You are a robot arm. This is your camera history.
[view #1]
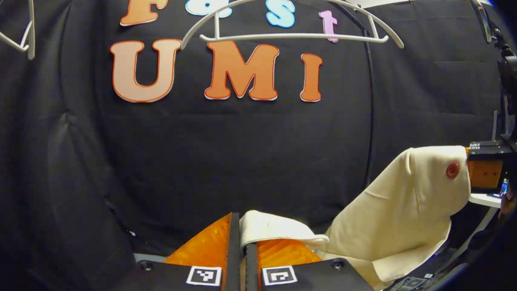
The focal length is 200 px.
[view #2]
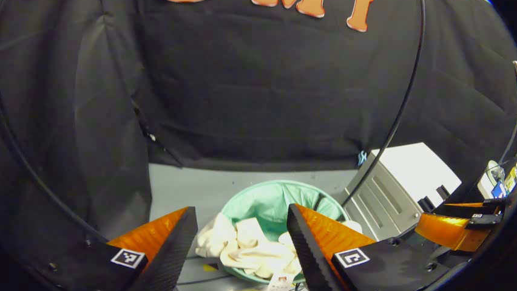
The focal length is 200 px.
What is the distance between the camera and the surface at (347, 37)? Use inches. 28.4
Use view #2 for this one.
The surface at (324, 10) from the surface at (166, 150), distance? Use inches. 49.2
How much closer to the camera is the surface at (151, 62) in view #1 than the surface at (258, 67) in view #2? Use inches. 7.0
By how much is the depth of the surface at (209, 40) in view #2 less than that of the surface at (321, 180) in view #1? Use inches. 17.1
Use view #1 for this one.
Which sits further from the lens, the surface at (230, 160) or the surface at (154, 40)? surface at (230, 160)
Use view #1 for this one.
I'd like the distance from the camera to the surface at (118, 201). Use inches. 30.0
